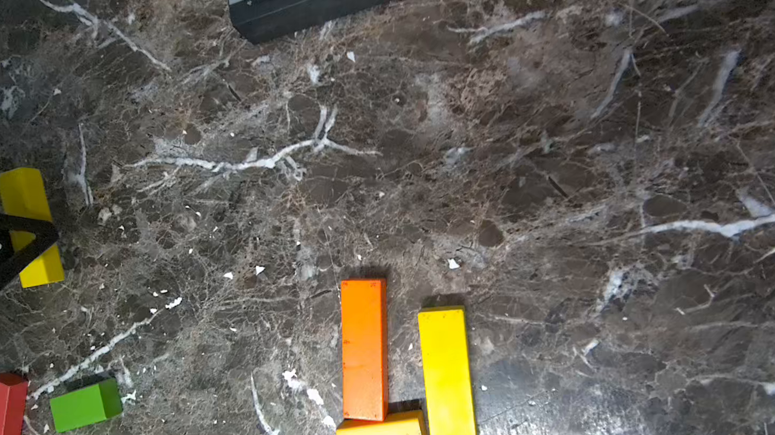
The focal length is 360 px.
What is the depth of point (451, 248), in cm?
24.3
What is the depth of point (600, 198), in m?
0.220
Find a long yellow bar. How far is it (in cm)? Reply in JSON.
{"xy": [22, 186], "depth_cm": 28.7}
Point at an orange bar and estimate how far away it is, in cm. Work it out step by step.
Pixel: (362, 293)
Opposite edges: (343, 350), (386, 349)
Size in the image = sqrt((386 - 343)^2 + (350 - 349)^2) = 43 px
True size ≈ 3.1 cm
Distance from the camera = focal length * true size / size in the image = 360 * 3.1 / 43 = 26.0 cm
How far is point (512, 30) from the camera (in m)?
0.232
